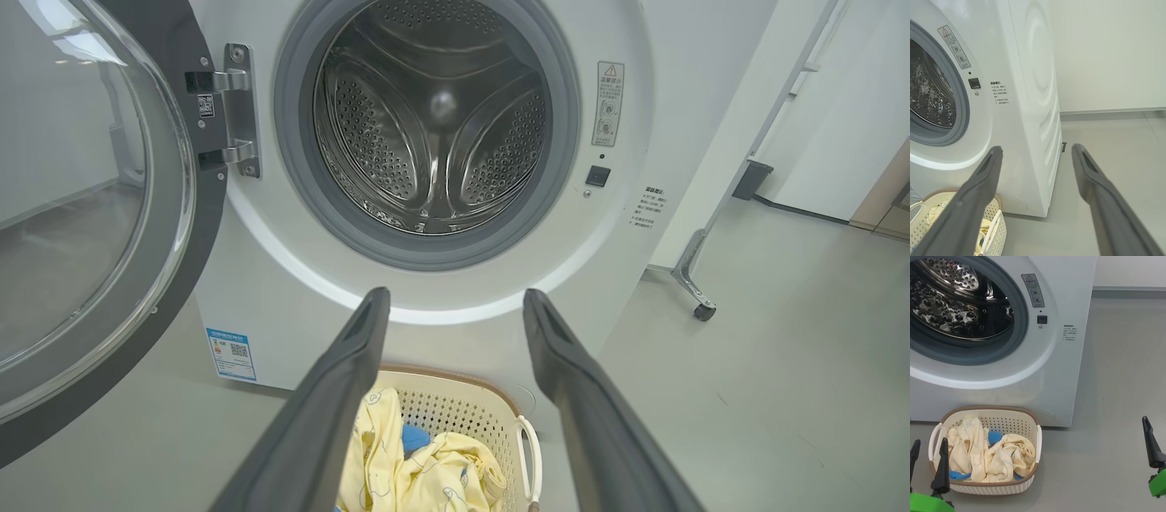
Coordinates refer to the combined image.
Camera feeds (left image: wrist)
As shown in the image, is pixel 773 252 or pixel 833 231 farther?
pixel 833 231

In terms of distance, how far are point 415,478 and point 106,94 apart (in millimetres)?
511

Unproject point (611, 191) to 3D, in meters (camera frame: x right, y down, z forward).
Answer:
(0.176, -0.064, 0.392)

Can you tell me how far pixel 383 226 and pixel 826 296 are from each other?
1.901 meters

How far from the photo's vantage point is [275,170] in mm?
405

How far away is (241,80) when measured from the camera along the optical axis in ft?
1.141

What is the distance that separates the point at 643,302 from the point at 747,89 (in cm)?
66.1

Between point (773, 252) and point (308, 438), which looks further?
point (773, 252)

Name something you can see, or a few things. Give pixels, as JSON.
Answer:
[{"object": "dark bin", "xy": [751, 177]}]

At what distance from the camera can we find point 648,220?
39.3 cm

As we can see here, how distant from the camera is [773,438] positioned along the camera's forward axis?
0.702 m

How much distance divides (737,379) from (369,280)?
953 millimetres

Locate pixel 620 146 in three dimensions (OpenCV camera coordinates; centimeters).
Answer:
(17.6, -10.8, 36.8)

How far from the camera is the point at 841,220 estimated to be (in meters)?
2.644

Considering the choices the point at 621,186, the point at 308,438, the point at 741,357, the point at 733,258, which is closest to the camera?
the point at 308,438

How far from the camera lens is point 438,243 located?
0.455 meters

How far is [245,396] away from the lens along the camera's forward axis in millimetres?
582

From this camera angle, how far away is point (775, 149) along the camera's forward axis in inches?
108.23
